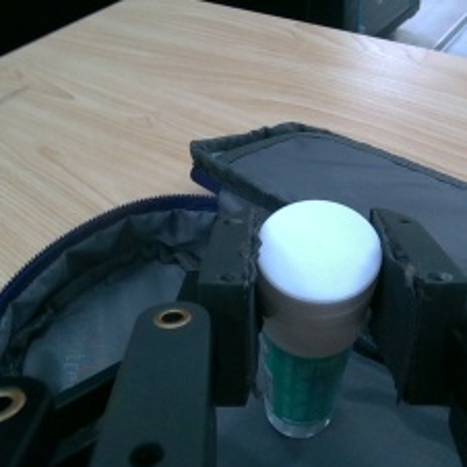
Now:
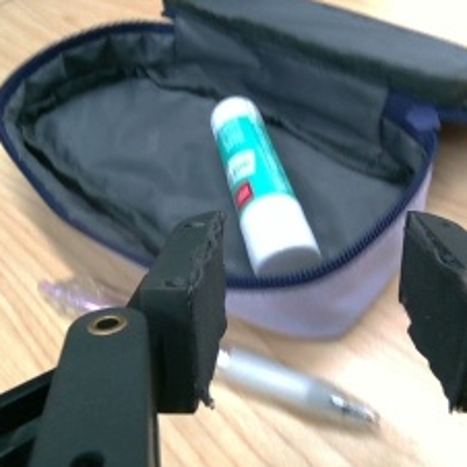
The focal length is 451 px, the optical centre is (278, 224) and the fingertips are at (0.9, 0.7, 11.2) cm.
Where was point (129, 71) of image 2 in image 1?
[149, 252]
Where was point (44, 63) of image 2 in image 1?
[41, 270]
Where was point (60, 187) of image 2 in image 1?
out of view
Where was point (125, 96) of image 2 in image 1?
[148, 292]
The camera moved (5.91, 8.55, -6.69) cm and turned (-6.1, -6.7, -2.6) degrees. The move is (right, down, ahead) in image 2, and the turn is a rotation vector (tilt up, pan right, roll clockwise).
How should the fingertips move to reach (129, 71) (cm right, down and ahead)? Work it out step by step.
Same point in image 1: (149, 252)
Lens distortion: small
With the camera's turn undone = (149, 252) rotated by (6.1, 6.7, 2.6) degrees = (204, 199)
Disparity in y = 199 - 71 = 128 px
Pixels from centre = 199 - 224 = -25 px
Depth = (focal length · move down - pixels from centre · move ahead) / disparity = (451 · 8.55 - (-25) · (-6.69)) / 128 = (3856.05 - 167.25) / 128 = 3688.8 / 128 = 28.8 cm
Right of the camera ≈ -9.6 cm
Down from the camera ≈ -9.9 cm
From the fingertips = (right, down, depth) - fingertips = (-9.6, -9.9, 28.8) - (0.9, 0.7, 11.2) = (-10.5, -10.6, 17.6) cm
Between the fingers? no
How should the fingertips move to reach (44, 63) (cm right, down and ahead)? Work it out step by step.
Same point in image 1: (41, 270)
Lens distortion: small
With the camera's turn undone = (41, 270) rotated by (6.1, 6.7, 2.6) degrees = (105, 212)
Disparity in y = 212 - 63 = 149 px
Pixels from centre = 212 - 224 = -12 px
Depth = (focal length · move down - pixels from centre · move ahead) / disparity = (451 · 8.55 - (-12) · (-6.69)) / 149 = (3856.05 - 80.28) / 149 = 3775.77 / 149 = 25.3 cm
Right of the camera ≈ -13.2 cm
Down from the camera ≈ -9.2 cm
From the fingertips = (right, down, depth) - fingertips = (-13.2, -9.2, 25.3) - (0.9, 0.7, 11.2) = (-14.1, -9.9, 14.1) cm
Between the fingers? no
